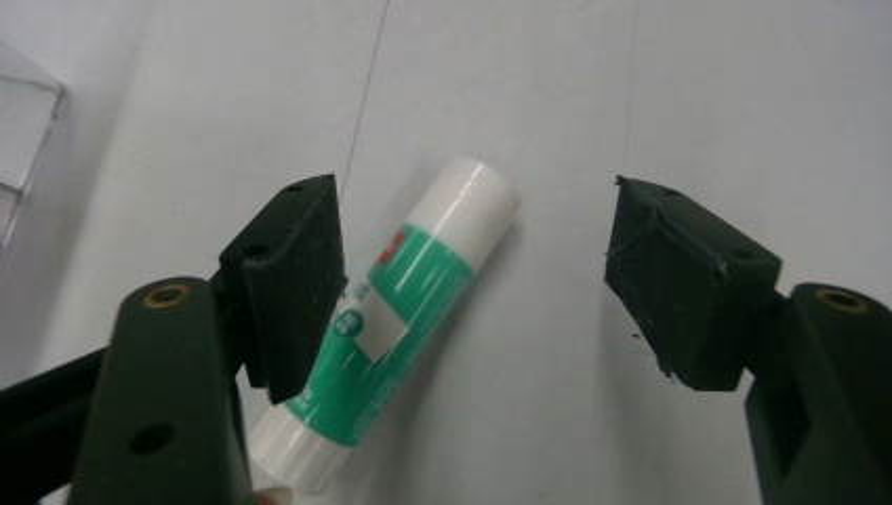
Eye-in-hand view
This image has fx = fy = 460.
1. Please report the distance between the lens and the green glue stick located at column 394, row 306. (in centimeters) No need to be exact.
12 centimeters.
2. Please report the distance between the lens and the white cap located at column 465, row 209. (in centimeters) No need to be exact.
12 centimeters.
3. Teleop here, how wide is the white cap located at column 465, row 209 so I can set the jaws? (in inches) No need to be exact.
1 inch.
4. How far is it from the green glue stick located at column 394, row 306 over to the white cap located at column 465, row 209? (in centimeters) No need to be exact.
3 centimeters.
